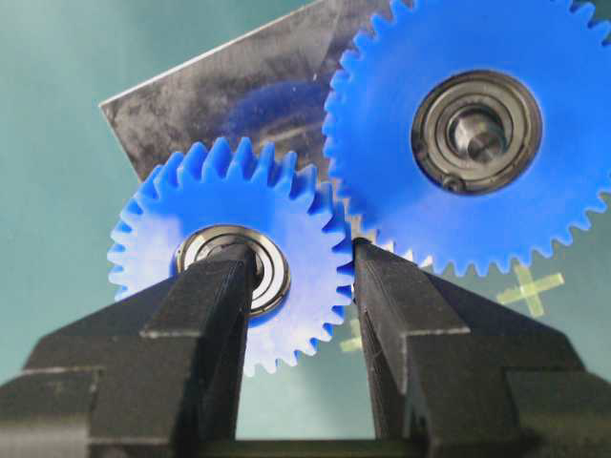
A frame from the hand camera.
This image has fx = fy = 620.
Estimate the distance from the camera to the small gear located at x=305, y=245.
I'd say 15.0 centimeters.
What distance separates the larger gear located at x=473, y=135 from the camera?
Depth: 16.3 centimeters.
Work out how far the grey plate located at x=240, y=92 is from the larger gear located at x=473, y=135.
8.1 centimeters
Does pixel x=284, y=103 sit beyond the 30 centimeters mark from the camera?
Nope
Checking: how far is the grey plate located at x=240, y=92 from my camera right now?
It's 20.6 centimeters away.
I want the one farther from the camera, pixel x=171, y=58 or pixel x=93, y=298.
pixel x=93, y=298
